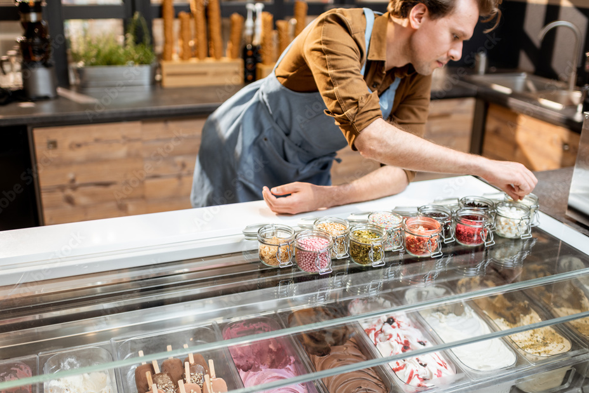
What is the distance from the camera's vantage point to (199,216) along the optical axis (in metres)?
1.35

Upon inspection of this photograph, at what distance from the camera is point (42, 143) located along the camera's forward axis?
8.32 ft

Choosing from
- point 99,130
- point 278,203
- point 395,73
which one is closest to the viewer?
point 278,203

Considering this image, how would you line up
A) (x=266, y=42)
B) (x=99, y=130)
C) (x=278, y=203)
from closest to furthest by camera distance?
(x=278, y=203), (x=99, y=130), (x=266, y=42)

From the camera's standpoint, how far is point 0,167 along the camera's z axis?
98.4 inches

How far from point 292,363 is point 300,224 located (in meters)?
0.35

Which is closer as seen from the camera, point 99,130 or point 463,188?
point 463,188

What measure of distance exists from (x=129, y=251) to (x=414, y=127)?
0.98m

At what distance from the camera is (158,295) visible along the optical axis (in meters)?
1.03

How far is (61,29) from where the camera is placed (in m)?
2.97

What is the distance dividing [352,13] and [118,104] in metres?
1.64

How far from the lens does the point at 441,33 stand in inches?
56.3

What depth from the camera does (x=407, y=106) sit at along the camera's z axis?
5.62 feet

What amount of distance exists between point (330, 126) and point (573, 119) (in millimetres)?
1553

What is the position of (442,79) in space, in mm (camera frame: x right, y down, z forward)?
(935, -737, 3428)

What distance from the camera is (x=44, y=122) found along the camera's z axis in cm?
249

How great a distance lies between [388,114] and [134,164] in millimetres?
1506

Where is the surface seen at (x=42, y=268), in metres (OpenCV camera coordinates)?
(-0.51, 0.15, 1.10)

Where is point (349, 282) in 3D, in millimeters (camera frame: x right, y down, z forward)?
(109, 170, 1082)

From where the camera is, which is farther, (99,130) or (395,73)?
(99,130)

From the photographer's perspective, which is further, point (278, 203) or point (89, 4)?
point (89, 4)

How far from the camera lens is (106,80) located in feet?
9.54

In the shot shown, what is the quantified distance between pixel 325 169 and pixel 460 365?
999 millimetres
